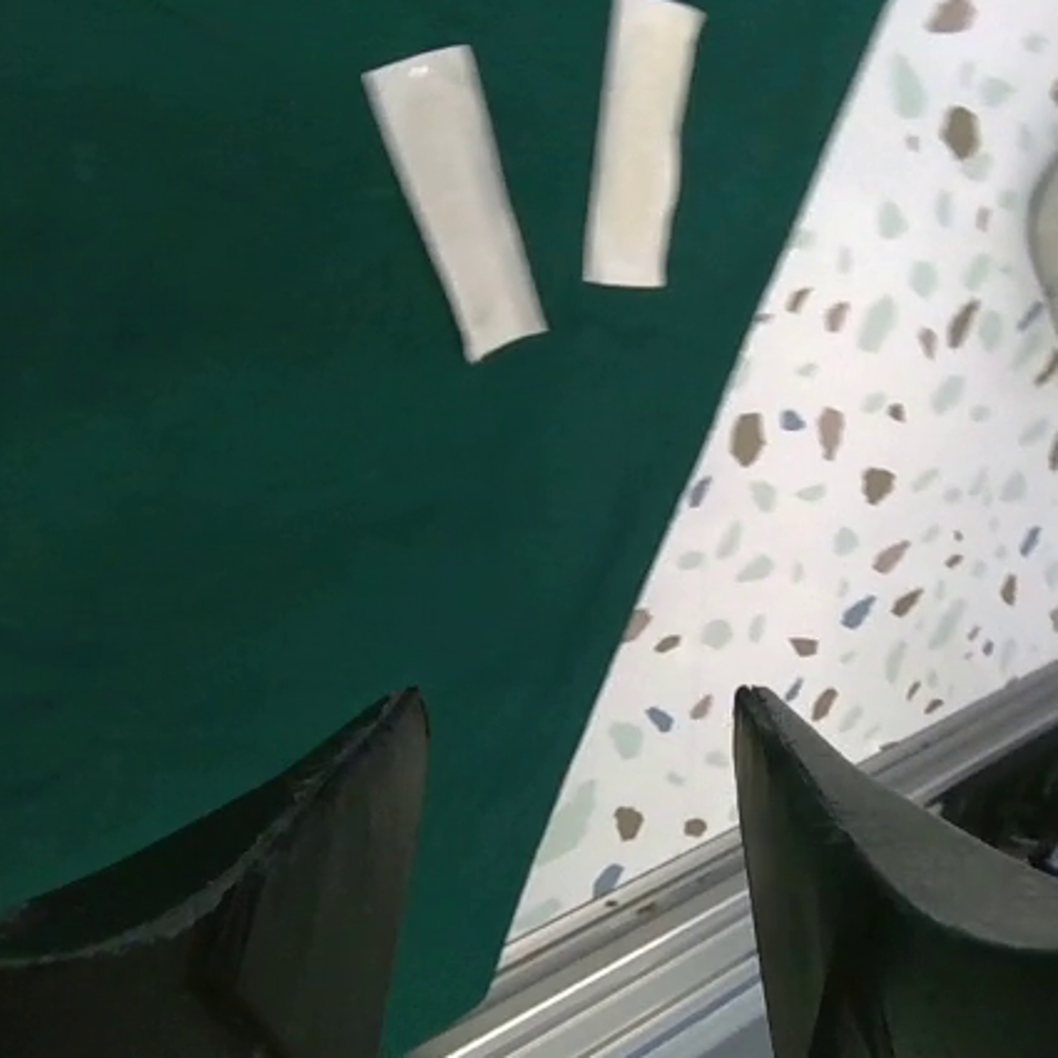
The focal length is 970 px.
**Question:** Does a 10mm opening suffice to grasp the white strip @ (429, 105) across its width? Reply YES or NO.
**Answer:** NO.

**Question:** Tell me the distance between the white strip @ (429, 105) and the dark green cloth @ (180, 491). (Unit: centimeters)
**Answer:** 10.3

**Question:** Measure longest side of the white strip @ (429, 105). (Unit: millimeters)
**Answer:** 69

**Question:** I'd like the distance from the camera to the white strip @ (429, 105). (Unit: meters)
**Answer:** 0.216

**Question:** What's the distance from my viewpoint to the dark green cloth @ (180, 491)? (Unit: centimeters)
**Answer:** 21.7

